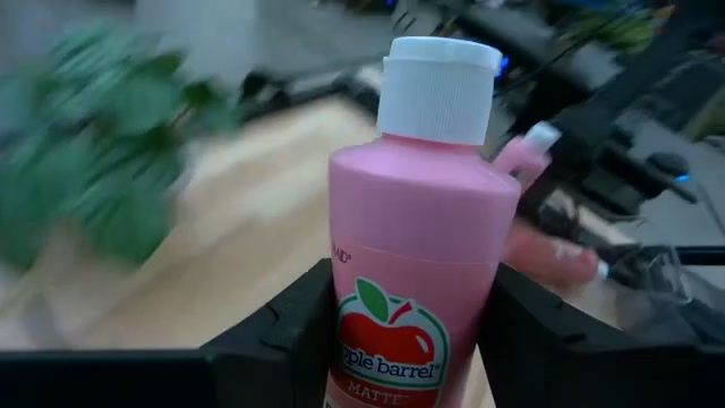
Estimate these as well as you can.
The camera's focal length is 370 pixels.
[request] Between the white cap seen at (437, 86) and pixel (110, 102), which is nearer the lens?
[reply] The white cap seen at (437, 86).
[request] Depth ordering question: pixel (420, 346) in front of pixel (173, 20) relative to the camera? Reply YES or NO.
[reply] YES.
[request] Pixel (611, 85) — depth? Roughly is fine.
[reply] 500 mm.
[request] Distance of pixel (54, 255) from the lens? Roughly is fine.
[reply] 274 mm.
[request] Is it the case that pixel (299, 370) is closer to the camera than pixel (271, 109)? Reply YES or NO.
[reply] YES.
